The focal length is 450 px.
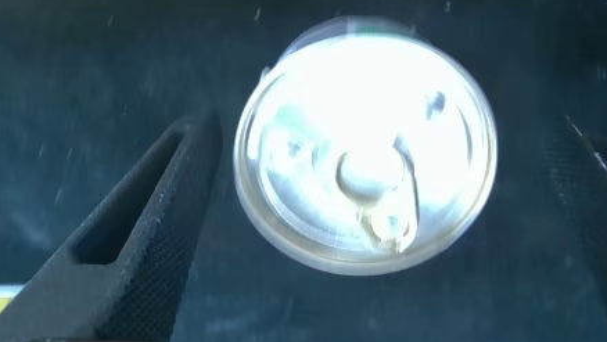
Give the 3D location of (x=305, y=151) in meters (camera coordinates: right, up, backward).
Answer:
(0.001, 0.005, -0.103)

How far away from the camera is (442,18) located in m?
0.126

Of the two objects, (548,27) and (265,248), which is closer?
(548,27)

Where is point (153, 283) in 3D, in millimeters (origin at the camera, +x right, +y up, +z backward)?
(-28, -21, -88)

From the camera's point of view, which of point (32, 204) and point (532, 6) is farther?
point (32, 204)

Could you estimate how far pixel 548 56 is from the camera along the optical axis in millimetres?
129

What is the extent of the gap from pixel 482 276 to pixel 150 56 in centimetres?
14.1

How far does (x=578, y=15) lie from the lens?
0.122 metres

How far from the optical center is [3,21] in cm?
13.5

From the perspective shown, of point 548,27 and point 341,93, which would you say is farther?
point 548,27

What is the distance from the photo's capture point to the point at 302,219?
109mm

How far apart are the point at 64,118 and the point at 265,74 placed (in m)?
0.066

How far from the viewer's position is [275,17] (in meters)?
0.129

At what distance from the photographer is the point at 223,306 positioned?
0.606ft

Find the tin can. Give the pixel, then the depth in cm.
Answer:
(365, 164), 10.2 cm

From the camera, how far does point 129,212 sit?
0.095 meters

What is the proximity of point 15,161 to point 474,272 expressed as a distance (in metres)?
0.166

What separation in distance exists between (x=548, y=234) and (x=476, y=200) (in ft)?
0.249
